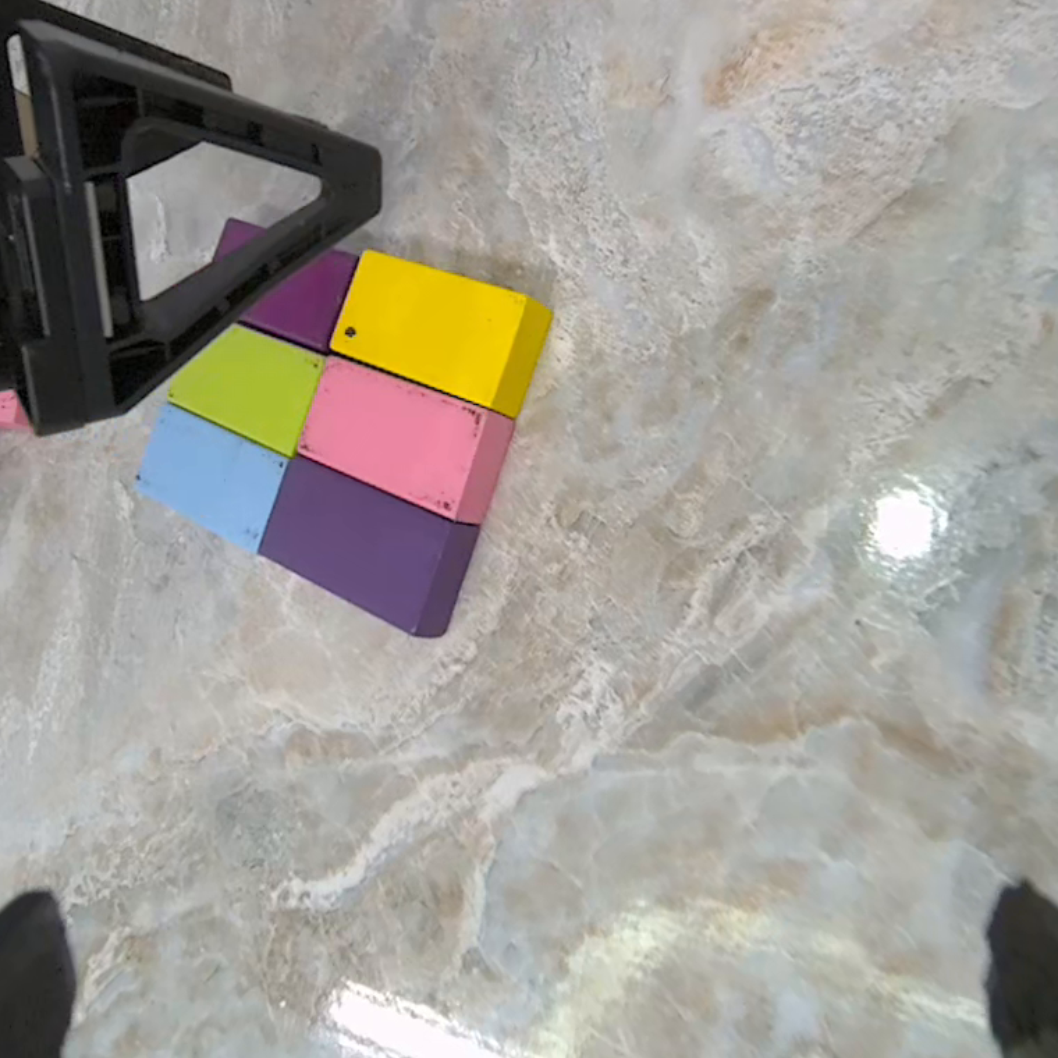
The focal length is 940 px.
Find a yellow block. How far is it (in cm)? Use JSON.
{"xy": [439, 327], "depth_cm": 26.2}
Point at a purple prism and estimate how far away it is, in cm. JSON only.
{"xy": [373, 549], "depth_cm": 25.6}
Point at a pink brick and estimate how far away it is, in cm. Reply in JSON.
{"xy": [421, 444], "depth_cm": 25.6}
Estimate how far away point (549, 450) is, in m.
0.255
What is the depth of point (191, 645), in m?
0.299
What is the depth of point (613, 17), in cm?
27.4
